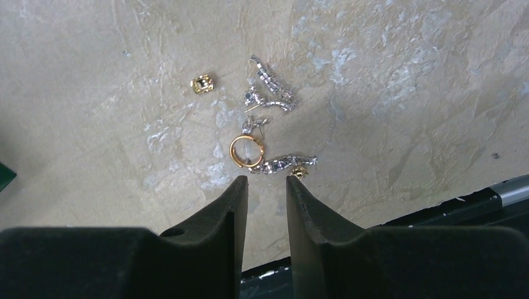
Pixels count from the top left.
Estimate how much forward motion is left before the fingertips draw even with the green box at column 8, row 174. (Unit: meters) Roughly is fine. 0.02
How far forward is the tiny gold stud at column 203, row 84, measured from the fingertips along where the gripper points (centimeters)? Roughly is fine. 4
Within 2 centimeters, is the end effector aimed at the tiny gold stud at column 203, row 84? No
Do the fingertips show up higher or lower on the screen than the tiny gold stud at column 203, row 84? Lower
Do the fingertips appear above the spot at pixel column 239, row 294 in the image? Yes
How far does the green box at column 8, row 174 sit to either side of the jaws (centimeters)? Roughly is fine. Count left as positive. +17
